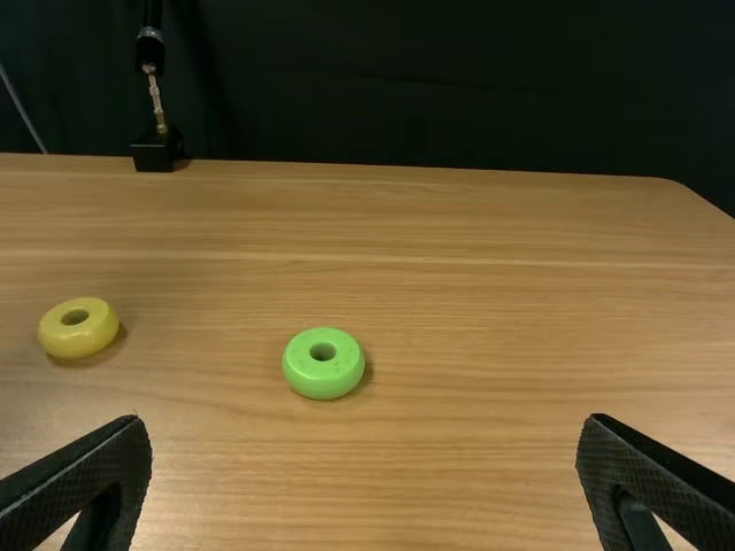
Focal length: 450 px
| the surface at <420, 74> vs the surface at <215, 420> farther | The surface at <420, 74> |
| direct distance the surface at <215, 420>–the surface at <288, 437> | 5 centimeters |
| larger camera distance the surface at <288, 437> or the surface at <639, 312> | The surface at <639, 312> |
